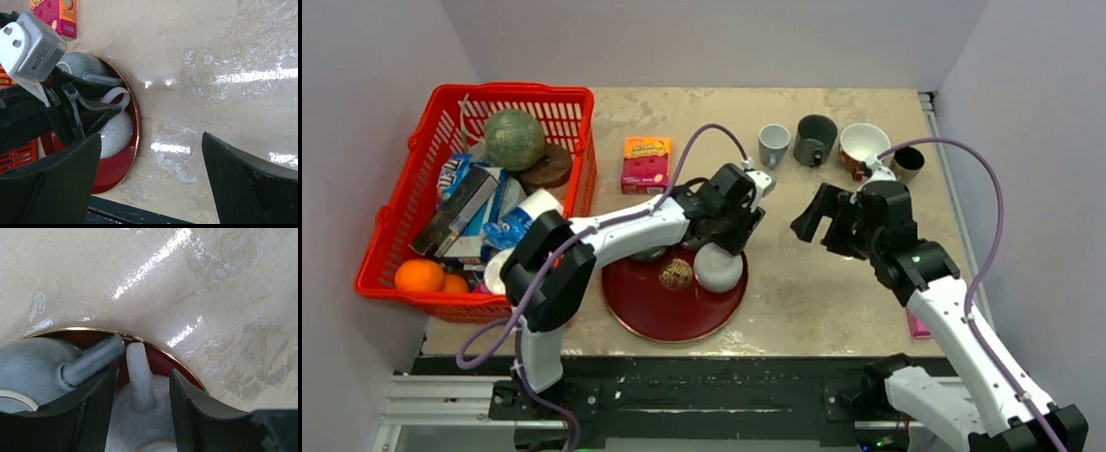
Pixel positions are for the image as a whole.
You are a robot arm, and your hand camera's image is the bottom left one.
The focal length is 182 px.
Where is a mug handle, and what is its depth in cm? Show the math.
Location: (138, 368)
Endpoints: (136, 342), (144, 412)
Apparent size = sqrt((144 - 136)**2 + (412 - 342)**2) = 70 px
Actual size ~ 5.7 cm
Distance = focal length * actual size / apparent size = 182 * 5.7 / 70 = 14.8 cm
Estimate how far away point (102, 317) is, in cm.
19.3
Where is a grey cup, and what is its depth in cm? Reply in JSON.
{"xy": [32, 365], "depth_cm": 11.8}
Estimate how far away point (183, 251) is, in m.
0.185
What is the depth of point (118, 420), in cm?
13.6
